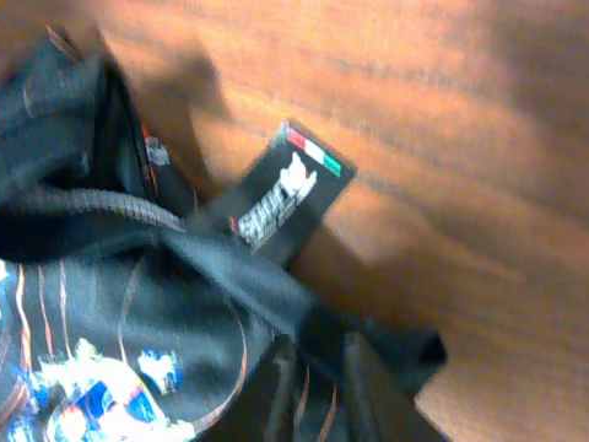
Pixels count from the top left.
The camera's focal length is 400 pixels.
**Question:** If I'm looking through this camera, how far away is the spot at x=378, y=162?
**Answer:** 0.127 meters.

**Question:** Can you estimate how far the spot at x=52, y=382 is from the spot at x=127, y=46?
**Answer:** 0.122 meters.

**Question:** Is it the case that the spot at x=127, y=46 lies farther from the camera than the spot at x=269, y=366? (yes/no)
**Answer:** Yes.

**Question:** Find the distance between the spot at x=123, y=31 and the camera.
**Answer:** 0.152 meters.

**Question:** From the camera's point of view, which is nearer: the spot at x=115, y=82 or the spot at x=493, y=329?
**Answer:** The spot at x=493, y=329.

**Question:** How far is the spot at x=52, y=382 from where the picture was taken?
**Answer:** 0.139 meters.

**Question:** The spot at x=115, y=82 and the spot at x=378, y=162: distance?
**Answer:** 0.094 meters.

**Question:** How far do you reckon the spot at x=269, y=366 is from the spot at x=123, y=31?
**Answer:** 0.137 meters.

